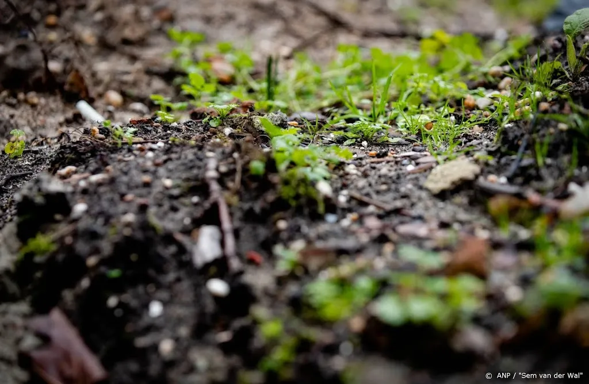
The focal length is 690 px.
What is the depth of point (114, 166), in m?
0.431
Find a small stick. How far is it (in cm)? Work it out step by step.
Position in the image: (223, 215)
Opposite edges: (209, 158), (236, 271)
Size in pixels = √((236 − 209)² + (271 − 158)²) = 116 px
Actual size ≈ 6.5 cm
Distance = focal length × actual size / size in pixels = 690 × 6.5 / 116 = 38.7 cm
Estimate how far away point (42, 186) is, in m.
0.400
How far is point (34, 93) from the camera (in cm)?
58.7
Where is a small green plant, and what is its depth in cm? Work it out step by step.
Position in the image: (301, 164)
Opposite edges: (265, 118), (324, 210)
Size in pixels = √((324 − 265)² + (210 − 118)²) = 109 px
Actual size ≈ 6.5 cm
Distance = focal length × actual size / size in pixels = 690 × 6.5 / 109 = 41.1 cm
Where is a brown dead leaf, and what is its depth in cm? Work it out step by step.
Position in the image: (469, 257)
Opposite edges: (448, 274), (486, 241)
Size in pixels = √((486 − 448)² + (274 − 241)²) = 50 px
Actual size ≈ 2.5 cm
Distance = focal length × actual size / size in pixels = 690 × 2.5 / 50 = 34.5 cm
